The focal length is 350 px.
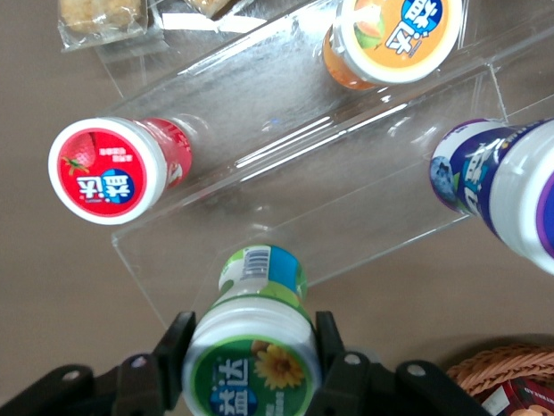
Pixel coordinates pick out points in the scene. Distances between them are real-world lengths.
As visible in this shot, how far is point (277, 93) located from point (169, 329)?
244 mm

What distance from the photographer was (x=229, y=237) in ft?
0.69

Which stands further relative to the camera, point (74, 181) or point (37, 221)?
point (37, 221)

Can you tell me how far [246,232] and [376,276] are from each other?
0.21 meters

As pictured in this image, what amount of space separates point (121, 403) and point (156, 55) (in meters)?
0.31

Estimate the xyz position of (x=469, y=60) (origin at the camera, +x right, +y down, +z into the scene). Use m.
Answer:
(0.176, -0.135, 0.310)

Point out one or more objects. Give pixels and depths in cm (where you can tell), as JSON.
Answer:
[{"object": "green gum", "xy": [253, 353], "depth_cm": 12.2}, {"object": "red-lidded bottle", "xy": [111, 170], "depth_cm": 17.2}, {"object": "blue-lidded bottle", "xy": [512, 193], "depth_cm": 11.4}, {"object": "orange-lidded bottle", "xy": [396, 32], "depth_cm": 15.2}, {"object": "clear acrylic riser", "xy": [329, 170]}]

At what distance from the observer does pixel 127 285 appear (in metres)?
0.38

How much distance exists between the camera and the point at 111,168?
0.17m

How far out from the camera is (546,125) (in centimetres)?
11.7

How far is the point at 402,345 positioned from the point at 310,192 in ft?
0.90

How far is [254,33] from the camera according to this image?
0.31m

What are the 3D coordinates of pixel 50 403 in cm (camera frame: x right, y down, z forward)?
(-5.9, 5.1, 8.9)

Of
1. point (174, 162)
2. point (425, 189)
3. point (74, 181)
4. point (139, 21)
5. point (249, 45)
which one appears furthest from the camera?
point (249, 45)

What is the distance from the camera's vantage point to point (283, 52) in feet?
1.01

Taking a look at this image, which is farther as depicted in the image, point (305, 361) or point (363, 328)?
point (363, 328)

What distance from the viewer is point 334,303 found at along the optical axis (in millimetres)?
374

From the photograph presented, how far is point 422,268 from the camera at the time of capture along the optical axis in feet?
1.19
